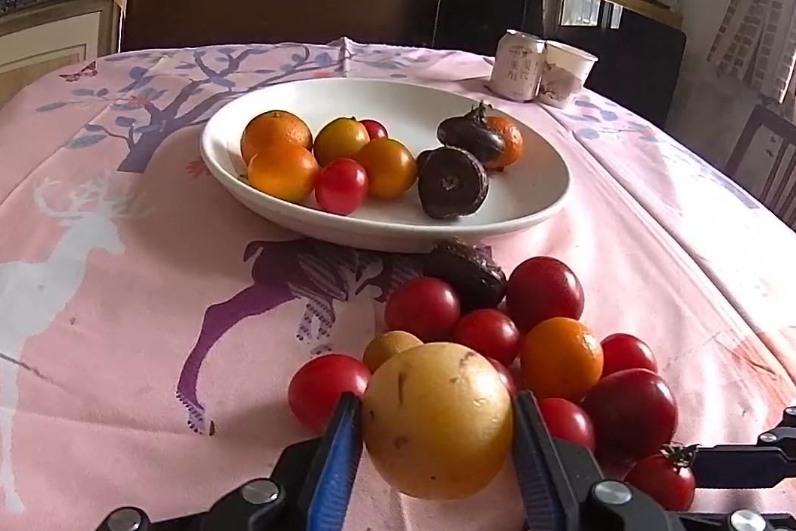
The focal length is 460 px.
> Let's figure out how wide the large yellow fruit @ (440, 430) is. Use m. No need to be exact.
0.04 m
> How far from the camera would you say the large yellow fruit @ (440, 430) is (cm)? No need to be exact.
10 cm
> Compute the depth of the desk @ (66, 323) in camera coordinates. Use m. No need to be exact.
0.17 m
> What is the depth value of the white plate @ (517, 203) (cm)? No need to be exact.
31 cm
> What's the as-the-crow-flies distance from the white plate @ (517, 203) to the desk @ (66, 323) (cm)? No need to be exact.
28 cm
